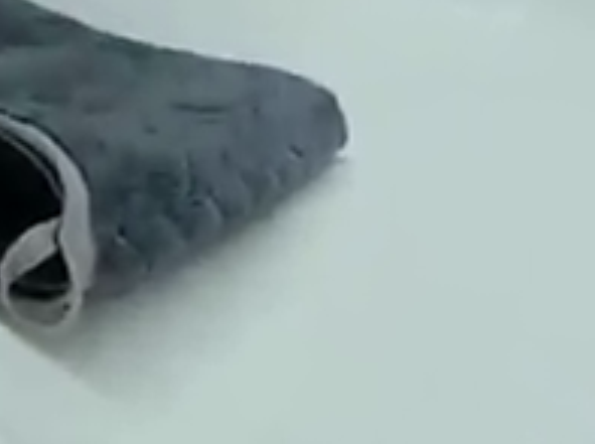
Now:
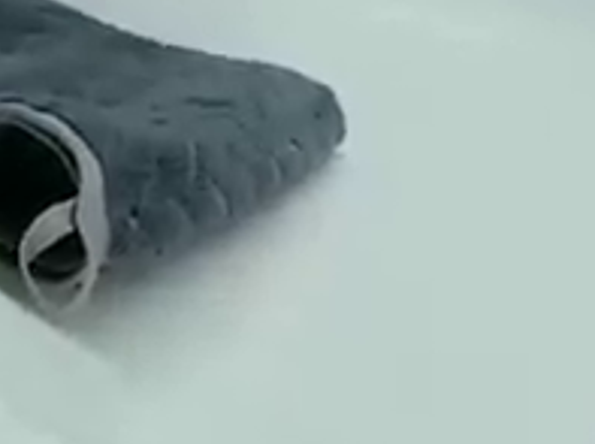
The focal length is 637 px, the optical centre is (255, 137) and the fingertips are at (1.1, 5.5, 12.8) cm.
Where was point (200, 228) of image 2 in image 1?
[193, 243]
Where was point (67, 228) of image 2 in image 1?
[51, 249]
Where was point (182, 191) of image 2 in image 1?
[173, 208]
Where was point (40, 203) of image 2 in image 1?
[23, 222]
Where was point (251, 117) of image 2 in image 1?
[247, 123]
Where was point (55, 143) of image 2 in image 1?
[38, 157]
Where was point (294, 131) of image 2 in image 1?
[293, 137]
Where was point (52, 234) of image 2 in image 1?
[35, 255]
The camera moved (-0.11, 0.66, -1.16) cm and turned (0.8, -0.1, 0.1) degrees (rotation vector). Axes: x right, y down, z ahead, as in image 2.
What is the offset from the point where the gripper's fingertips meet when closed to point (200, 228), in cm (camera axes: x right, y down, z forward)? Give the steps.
Match in image 1: (193, 243)
Lens distortion: small
Without the rotation = (193, 243) rotated by (-0.8, 0.1, -0.1) degrees = (194, 252)
Shift in y = 252 − 228 = 24 px
Pixels from centre = 252 − 137 = 115 px
Depth = (focal length × move down − pixels from centre × move ahead) / shift = (637 × 0.66 − 115 × (-1.16)) / 24 = (420.42 − (-133.4)) / 24 = 553.82 / 24 = 23.1 cm
Right of the camera = (x − centre x) × depth / focal length = (200 − 255) × 23.1 / 637 = -2.0 cm
Down from the camera = (y − centre y) × depth / focal length = (228 − 137) × 23.1 / 637 = 3.3 cm
From the fingertips = (right, down, depth) − fingertips = (-2.0, 3.3, 23.1) − (1.1, 5.5, 12.8) = (-3.1, -2.2, 10.3) cm
If I closed now, would that point be between the fingertips? no
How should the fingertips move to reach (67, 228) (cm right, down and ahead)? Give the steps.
Match in image 1: (51, 249)
Lens distortion: too large to triangulate
Depth ≈ 19.2 cm
Right of the camera ≈ -5.9 cm
Down from the camera ≈ 2.8 cm
From the fingertips = (right, down, depth) − fingertips = (-5.9, 2.8, 19.2) − (1.1, 5.5, 12.8) = (-7.0, -2.7, 6.4) cm
If I closed now, would that point be between the fingertips? no
